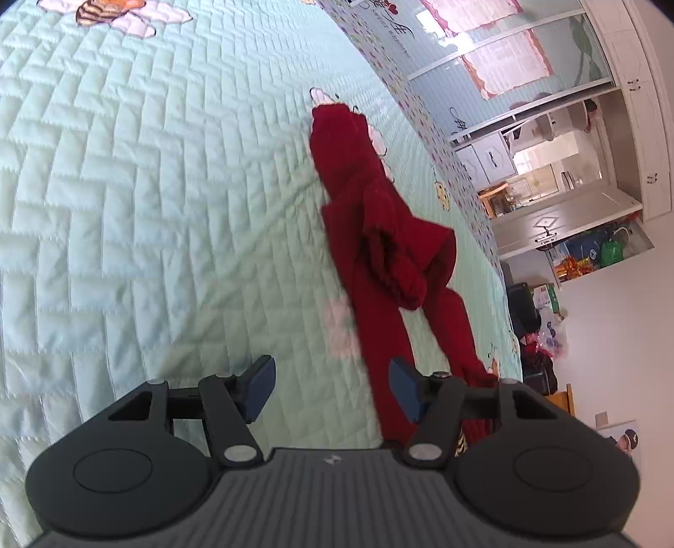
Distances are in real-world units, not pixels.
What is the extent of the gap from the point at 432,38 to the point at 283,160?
2.106 m

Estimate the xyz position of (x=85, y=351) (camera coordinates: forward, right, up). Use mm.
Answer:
(91, -94, -25)

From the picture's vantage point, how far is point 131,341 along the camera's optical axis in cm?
10.9

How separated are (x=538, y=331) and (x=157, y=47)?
214.9 cm

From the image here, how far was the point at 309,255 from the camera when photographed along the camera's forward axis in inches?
8.67

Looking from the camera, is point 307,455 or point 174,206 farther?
point 174,206

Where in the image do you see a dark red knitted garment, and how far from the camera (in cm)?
(371, 219), 24.0 cm

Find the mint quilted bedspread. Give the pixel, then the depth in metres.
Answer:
[126, 189], 0.122 metres

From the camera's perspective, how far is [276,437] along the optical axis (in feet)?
0.493

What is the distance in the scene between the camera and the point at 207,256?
152mm

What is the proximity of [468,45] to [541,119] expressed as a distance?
879 mm

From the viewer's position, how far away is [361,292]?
0.245 m

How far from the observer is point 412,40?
1553 mm

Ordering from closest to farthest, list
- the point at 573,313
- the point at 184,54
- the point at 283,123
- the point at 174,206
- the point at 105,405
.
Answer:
the point at 105,405
the point at 174,206
the point at 184,54
the point at 283,123
the point at 573,313

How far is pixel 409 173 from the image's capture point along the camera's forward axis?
1.670 ft

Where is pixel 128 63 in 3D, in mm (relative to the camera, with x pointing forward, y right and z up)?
(130, -130, 143)

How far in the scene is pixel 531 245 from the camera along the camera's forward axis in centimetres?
222.1

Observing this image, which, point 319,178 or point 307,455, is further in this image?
point 319,178

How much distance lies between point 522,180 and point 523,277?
2474 mm

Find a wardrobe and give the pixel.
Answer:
(560, 139)
